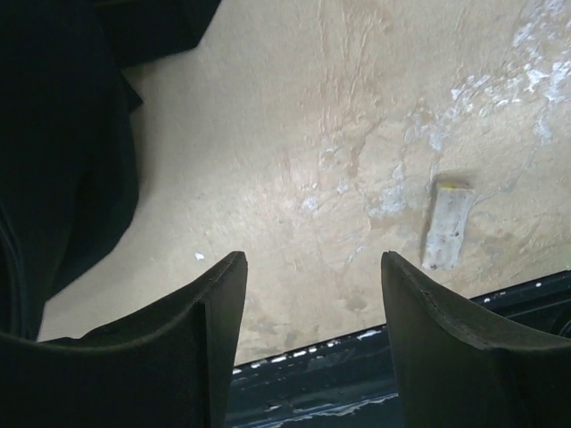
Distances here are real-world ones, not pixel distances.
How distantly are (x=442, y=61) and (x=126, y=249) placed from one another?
217mm

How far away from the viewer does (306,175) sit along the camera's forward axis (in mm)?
221

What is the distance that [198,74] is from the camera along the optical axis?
0.203 m

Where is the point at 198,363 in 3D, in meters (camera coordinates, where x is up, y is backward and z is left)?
(-0.035, -0.091, 0.020)

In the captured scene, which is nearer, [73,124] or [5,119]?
[5,119]

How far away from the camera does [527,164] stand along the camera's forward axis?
202mm

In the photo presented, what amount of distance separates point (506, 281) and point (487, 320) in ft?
0.619

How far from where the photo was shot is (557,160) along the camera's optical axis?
0.198 m

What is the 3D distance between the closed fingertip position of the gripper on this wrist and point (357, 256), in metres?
0.099

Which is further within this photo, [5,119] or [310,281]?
[310,281]

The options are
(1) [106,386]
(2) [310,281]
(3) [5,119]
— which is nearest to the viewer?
(1) [106,386]

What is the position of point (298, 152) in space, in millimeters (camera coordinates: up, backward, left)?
(34, -215, -7)

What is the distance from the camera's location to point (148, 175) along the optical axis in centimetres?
23.3

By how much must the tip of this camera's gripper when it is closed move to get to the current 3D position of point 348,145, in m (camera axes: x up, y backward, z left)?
(0.055, -0.061, -0.023)

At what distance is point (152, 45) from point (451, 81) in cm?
14.6

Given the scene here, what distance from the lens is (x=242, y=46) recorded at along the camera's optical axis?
0.194m

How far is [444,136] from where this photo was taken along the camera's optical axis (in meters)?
0.201

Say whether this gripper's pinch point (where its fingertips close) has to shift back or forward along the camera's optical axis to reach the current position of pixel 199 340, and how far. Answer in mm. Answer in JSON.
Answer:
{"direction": "back", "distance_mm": 57}

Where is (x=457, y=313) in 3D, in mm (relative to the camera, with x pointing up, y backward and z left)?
(-22, -84, -39)

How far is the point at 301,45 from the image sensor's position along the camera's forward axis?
0.624 feet

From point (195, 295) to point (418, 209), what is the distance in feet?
0.521

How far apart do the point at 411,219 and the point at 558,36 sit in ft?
0.380

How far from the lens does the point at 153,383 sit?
0.068m

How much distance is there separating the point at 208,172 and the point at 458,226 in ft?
0.476

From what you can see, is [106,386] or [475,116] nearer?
[106,386]

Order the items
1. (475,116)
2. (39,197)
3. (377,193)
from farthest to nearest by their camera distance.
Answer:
(377,193) → (475,116) → (39,197)

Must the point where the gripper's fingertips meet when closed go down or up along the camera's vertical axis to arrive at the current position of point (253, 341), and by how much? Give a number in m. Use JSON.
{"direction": "down", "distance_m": 0.076}
